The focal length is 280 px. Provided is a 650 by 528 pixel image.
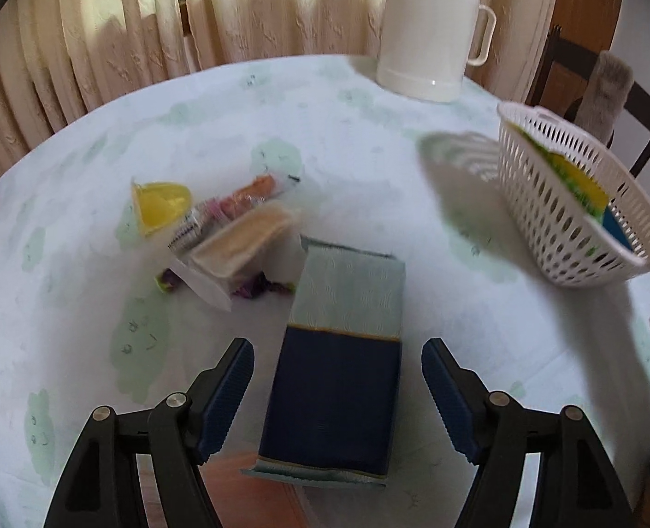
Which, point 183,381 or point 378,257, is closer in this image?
point 183,381

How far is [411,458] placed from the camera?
0.103 m

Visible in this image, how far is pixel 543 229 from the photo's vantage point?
134 millimetres

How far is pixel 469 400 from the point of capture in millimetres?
69

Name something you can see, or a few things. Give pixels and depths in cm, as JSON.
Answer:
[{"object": "orange flat pack", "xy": [257, 498], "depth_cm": 9.2}, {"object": "beige wafer pack", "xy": [243, 240], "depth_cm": 14.5}, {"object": "yellow jelly cup", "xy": [162, 203], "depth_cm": 16.9}, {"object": "white perforated basket", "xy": [570, 212], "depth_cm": 10.3}]

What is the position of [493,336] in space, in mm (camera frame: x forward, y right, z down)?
(136, 95, 41)

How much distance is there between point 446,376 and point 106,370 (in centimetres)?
17.6

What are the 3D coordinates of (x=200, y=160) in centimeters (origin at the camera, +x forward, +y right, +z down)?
(22.6, -11.3, -9.3)

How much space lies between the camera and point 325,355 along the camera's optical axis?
11.6 cm

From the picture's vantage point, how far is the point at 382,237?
0.574ft

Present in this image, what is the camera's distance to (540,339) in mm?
133

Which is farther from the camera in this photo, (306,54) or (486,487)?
(306,54)

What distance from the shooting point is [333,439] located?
9.3 centimetres

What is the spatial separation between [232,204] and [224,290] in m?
0.068

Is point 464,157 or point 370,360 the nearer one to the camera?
point 370,360

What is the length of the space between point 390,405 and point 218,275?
98 millimetres

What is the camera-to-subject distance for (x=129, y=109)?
291mm

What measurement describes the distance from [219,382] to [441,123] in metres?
0.321
